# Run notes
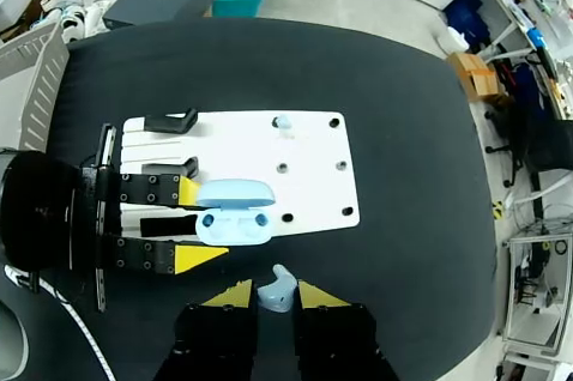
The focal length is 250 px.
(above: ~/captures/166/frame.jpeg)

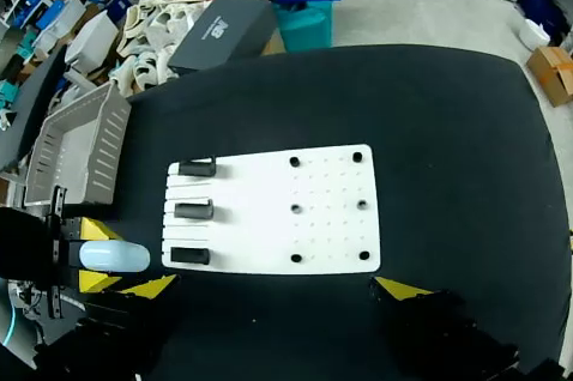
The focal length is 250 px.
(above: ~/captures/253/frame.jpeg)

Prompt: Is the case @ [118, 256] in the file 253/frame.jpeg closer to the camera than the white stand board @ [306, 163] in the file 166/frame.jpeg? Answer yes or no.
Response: yes

